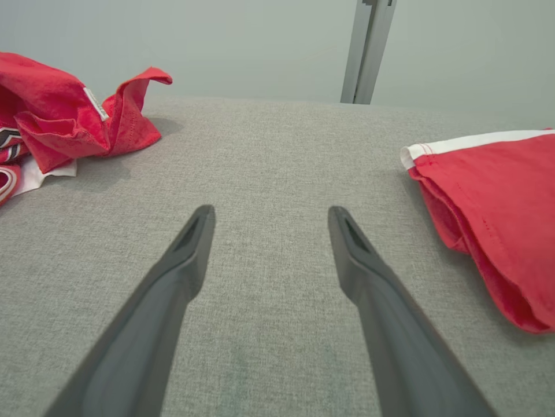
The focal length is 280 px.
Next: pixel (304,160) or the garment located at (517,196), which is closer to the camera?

garment located at (517,196)

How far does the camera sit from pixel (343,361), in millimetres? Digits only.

154

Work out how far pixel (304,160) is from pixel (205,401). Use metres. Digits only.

0.208

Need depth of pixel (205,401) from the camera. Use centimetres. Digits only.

14.0

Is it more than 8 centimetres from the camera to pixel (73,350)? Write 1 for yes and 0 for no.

1

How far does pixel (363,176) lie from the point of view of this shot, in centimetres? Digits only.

26.1

